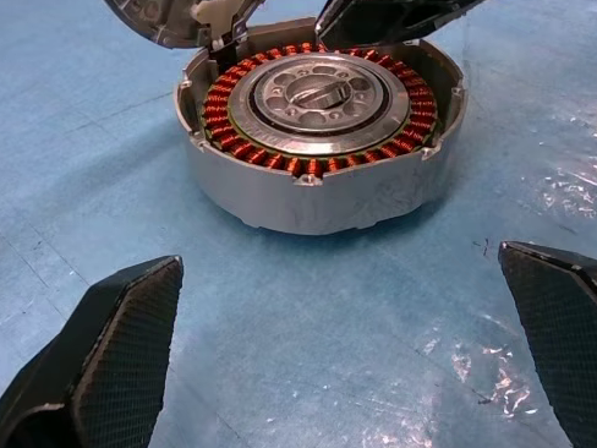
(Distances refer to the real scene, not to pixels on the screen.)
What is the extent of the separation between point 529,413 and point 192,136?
0.120 meters

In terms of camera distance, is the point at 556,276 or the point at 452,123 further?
the point at 452,123

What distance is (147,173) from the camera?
7.35 inches

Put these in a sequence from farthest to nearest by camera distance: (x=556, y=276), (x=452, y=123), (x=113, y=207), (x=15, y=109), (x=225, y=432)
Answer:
(x=15, y=109) → (x=113, y=207) → (x=452, y=123) → (x=225, y=432) → (x=556, y=276)

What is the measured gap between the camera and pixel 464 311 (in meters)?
0.145

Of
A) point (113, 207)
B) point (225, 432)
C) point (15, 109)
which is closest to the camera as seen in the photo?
point (225, 432)

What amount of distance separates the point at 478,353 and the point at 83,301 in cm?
10.5

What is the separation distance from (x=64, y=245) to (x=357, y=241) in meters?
0.099

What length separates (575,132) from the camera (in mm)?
202

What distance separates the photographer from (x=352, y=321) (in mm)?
143

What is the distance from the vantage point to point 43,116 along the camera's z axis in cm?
21.3

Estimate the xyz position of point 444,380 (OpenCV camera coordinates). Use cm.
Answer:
(3.9, 4.2, 13.1)

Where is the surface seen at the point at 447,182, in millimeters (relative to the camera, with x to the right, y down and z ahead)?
(56, -16, 182)

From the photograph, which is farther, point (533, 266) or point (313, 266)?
point (313, 266)

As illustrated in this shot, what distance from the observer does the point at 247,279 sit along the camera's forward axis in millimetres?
153

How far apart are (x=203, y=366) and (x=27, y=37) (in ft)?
0.770

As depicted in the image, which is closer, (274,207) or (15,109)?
(274,207)

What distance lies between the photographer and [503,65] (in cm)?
23.9

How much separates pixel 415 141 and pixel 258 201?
0.051 metres

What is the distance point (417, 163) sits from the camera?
0.447 feet

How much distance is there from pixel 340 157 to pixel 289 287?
0.142 feet

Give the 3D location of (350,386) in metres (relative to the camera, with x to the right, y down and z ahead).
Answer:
(0.014, 0.043, 0.130)

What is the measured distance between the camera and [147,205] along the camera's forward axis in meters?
0.175
